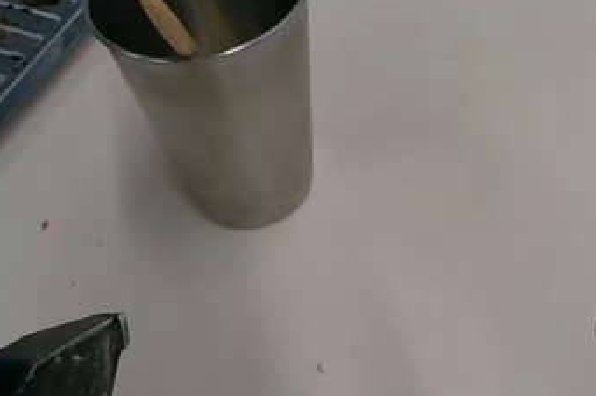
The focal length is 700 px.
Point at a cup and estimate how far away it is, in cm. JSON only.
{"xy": [216, 63], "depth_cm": 19.1}
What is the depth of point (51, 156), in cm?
28.4
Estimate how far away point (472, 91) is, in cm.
28.8
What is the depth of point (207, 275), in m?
0.252
